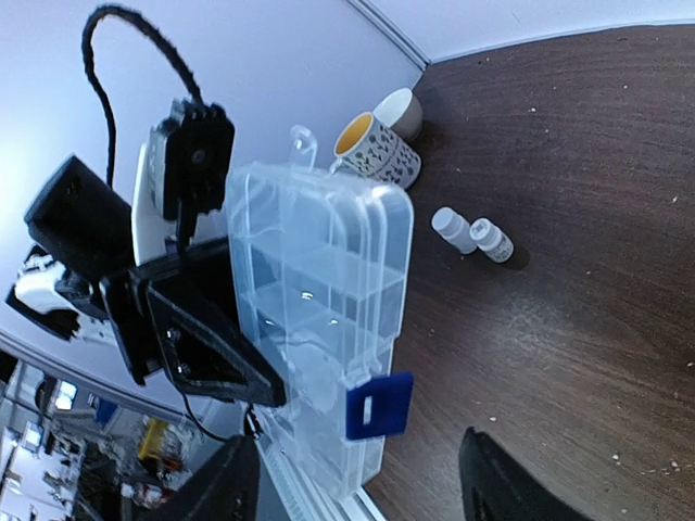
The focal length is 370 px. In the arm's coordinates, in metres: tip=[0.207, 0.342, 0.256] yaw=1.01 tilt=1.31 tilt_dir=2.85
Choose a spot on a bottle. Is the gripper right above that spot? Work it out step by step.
Bottle: at (450, 225)
Where the gripper would land: (584, 479)
Gap right in the picture ≈ -0.036 m
Gap up in the picture ≈ 0.275 m
Picture right, in the arm's axes = (cos(yaw), sin(yaw)) = (cos(1.01), sin(1.01)) = (0.532, 0.847)
Picture up, in the arm's axes = (-sin(yaw), cos(yaw)) = (-0.847, 0.532)
Move = gap right × picture right + gap up × picture up = -0.036 × (0.532, 0.847) + 0.275 × (-0.847, 0.532) = (-0.252, 0.116) m
Goal = tip + move = (0.207, 0.342) + (-0.252, 0.116) = (-0.045, 0.458) m
Length of the move = √((-0.252)² + 0.116²) = 0.277 m
Lined up (within 0.02 m)? 0.277 ≥ 0.02, so no
